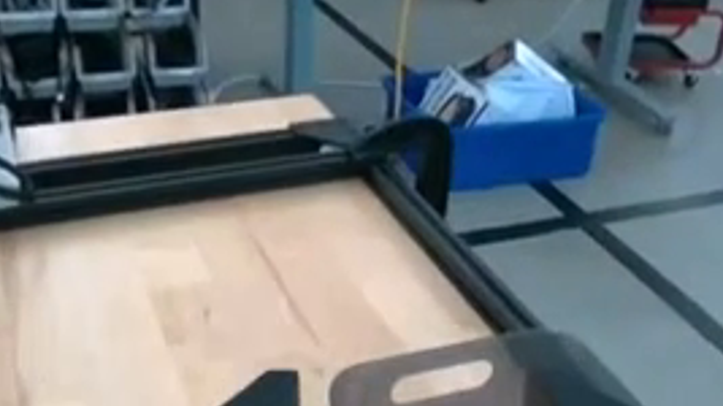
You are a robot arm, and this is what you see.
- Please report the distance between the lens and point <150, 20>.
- Seen from the camera, point <150, 20> lies at a depth of 2353 mm.
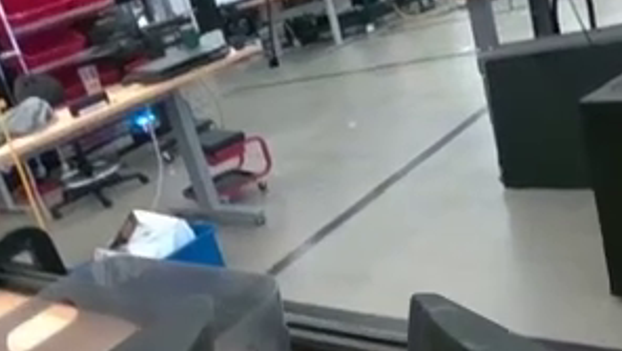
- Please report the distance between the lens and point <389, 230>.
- Seen from the camera, point <389, 230> lies at a depth of 2665 mm.
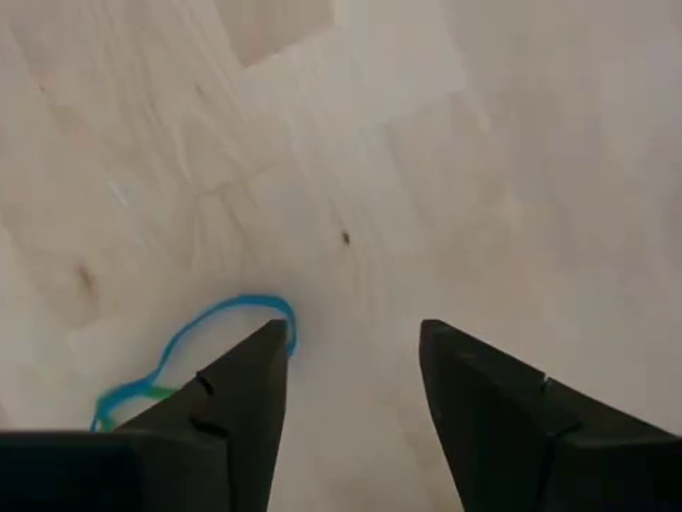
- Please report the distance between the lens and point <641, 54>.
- Seen from the camera, point <641, 54> lies at a depth of 216 mm.
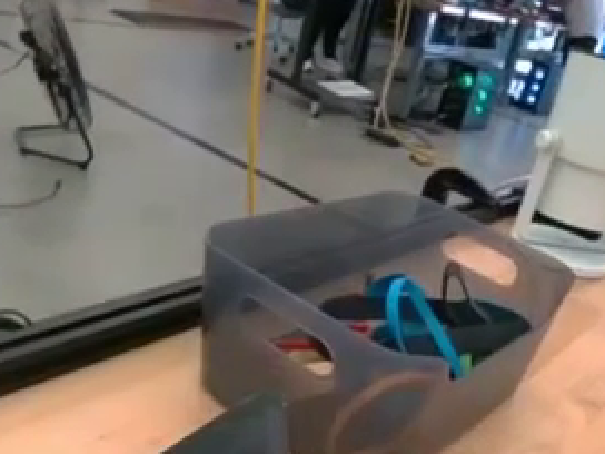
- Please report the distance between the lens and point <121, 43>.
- Seen from the camera, point <121, 43> lies at a depth of 5203 mm.
